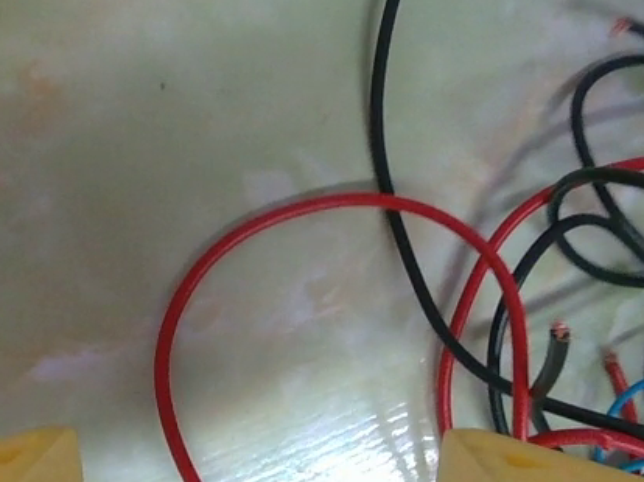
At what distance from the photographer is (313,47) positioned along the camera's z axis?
147 millimetres

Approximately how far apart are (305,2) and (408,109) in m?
0.04

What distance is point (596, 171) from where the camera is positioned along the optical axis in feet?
0.53

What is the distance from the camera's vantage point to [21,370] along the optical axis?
0.12 metres

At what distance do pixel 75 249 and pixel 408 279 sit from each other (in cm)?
8.0

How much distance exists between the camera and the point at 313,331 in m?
0.15

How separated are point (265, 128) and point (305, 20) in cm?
2.9

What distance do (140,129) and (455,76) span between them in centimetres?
8.3

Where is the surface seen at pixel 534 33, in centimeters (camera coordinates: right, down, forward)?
(5.7, -5.7, 17.2)

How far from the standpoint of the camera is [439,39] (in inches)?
6.33

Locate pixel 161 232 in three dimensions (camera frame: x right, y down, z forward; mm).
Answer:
(-36, -2, 132)

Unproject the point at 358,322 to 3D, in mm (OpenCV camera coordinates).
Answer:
(8, 20, 150)

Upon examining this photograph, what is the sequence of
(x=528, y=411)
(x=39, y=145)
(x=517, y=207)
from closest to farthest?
(x=39, y=145) → (x=528, y=411) → (x=517, y=207)

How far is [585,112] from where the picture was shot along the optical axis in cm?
17.9

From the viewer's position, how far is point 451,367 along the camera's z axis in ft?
0.52

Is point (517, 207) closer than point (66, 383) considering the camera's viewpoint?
No

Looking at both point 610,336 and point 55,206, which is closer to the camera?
point 55,206

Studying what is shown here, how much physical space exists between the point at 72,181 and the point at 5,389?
0.04 metres

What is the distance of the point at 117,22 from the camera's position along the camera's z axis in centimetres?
12.9

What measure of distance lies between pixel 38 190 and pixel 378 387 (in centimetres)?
9.1

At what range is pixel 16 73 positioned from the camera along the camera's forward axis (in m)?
0.12

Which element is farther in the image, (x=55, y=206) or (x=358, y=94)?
(x=358, y=94)

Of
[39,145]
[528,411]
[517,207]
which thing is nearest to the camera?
[39,145]
